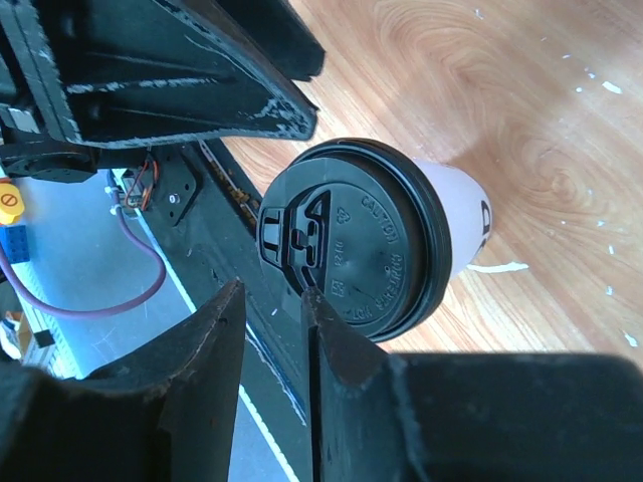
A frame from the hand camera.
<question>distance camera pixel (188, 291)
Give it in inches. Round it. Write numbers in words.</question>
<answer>Seventeen inches</answer>
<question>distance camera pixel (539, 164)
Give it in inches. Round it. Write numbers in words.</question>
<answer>Nine inches</answer>
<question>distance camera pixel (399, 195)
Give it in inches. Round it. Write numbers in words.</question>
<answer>Six inches</answer>
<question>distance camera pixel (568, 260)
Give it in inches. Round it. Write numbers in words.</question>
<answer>Nine inches</answer>
